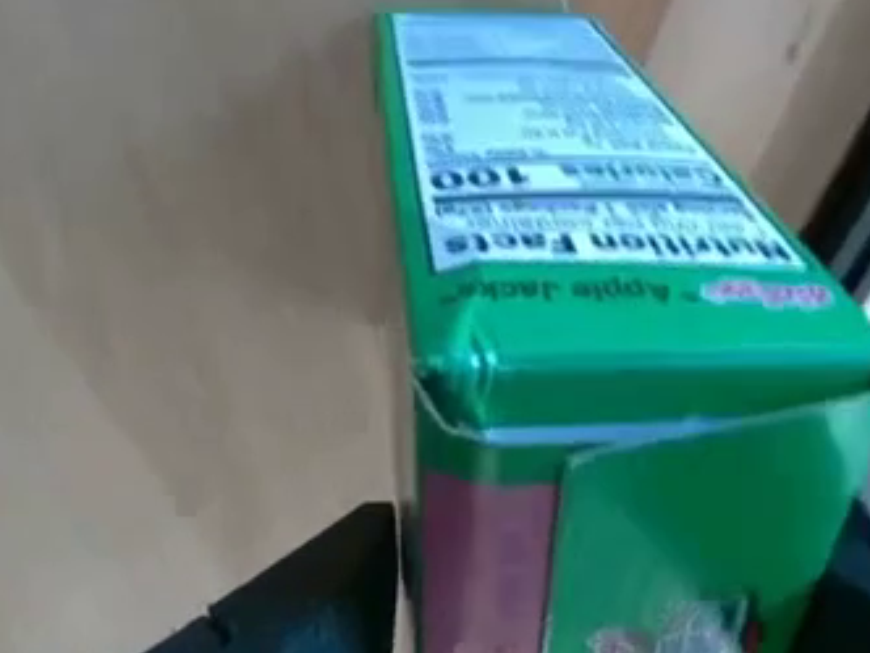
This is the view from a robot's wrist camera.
The distance from the gripper fingertips to the green box seen at (609, 428) is what?
Answer:
about 0.04 meters
